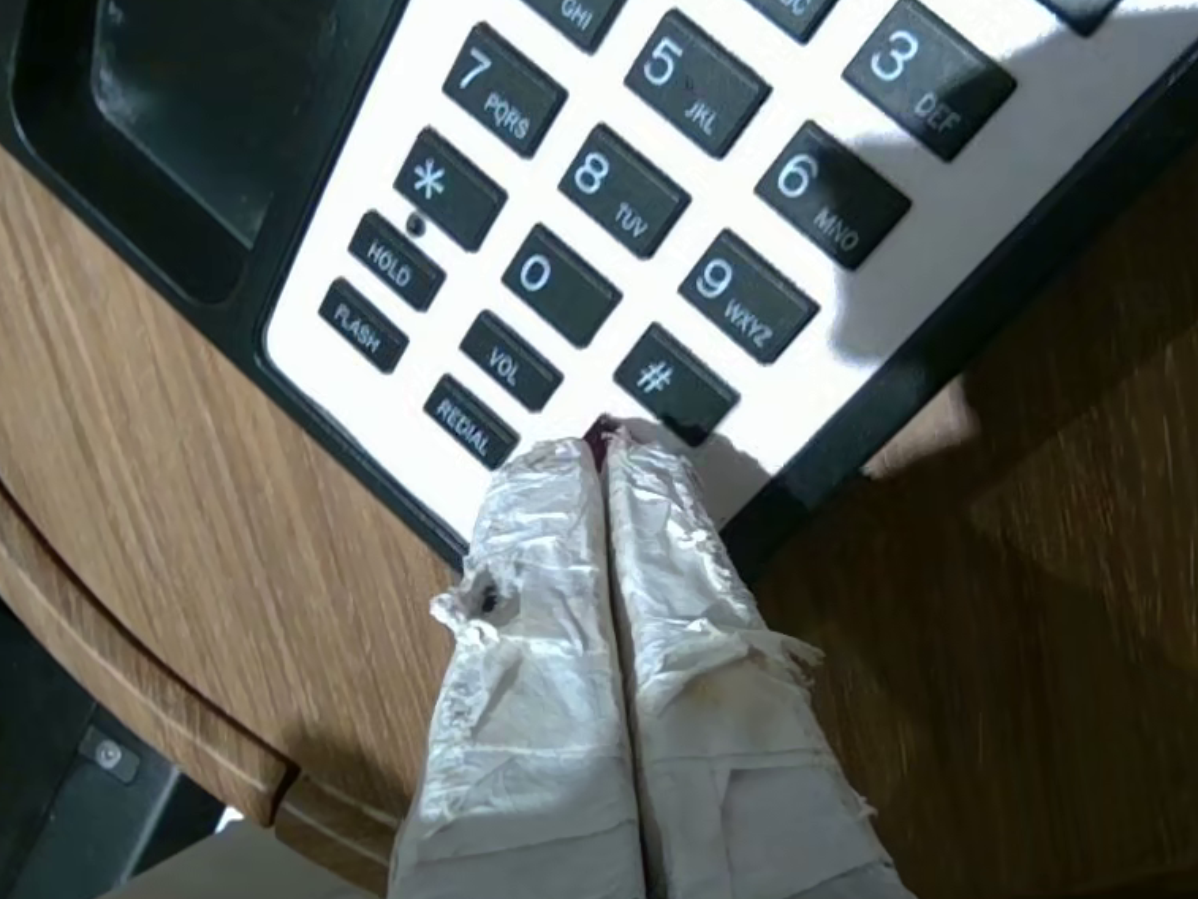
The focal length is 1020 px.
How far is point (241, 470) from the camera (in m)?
0.217
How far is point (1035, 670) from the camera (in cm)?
16.0
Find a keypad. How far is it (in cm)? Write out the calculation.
Pixel: (923, 73)
Edge pixels: (872, 32), (983, 124)
Span in the image = sqrt((983 - 872)**2 + (124 - 32)**2) = 144 px
Real span ~ 1.5 cm
Depth = focal length * real span / span in the image = 1020 * 1.5 / 144 = 10.6 cm
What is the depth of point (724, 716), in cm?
8.5
